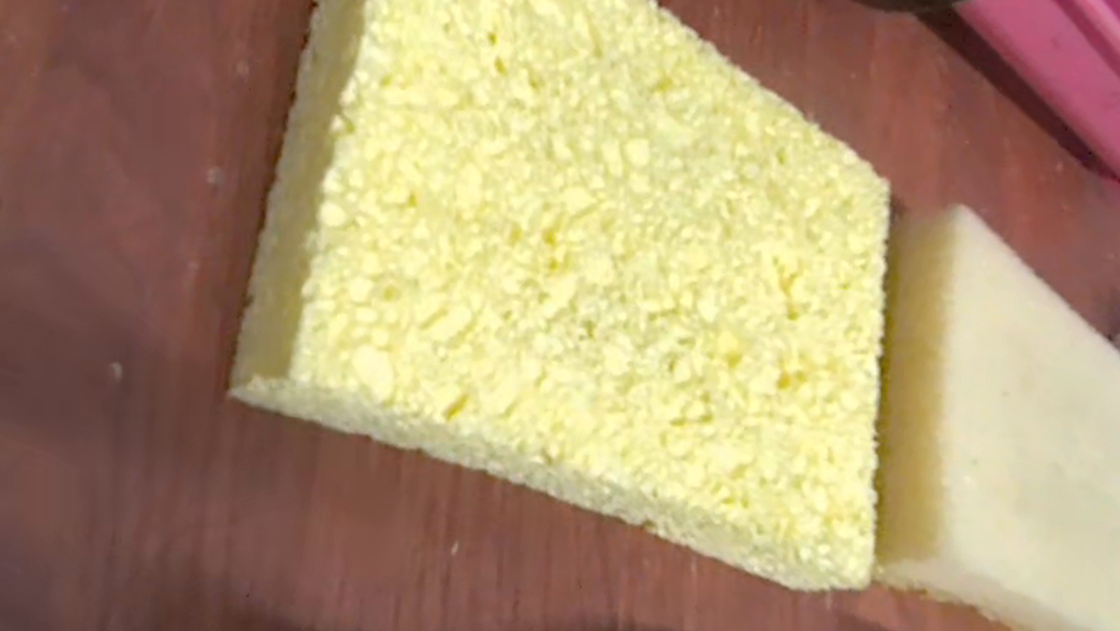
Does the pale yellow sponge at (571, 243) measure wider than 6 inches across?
no
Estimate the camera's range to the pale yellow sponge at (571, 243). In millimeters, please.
160 millimeters
